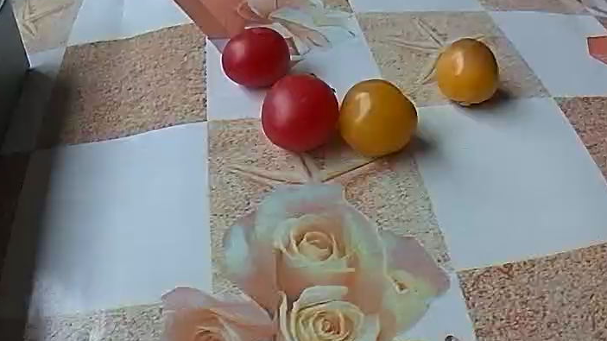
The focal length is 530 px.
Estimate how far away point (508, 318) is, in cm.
12.7
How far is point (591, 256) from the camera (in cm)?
13.6
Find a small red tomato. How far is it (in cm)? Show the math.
Location: (298, 105)
Endpoints: (299, 74), (299, 152)
Size in pixels = 152 - 74 = 78 px
Physical size ≈ 2.3 cm
Depth = focal length × physical size / size in pixels = 530 × 2.3 / 78 = 15.6 cm
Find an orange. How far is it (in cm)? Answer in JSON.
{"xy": [466, 66], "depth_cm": 16.4}
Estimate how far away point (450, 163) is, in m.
0.160
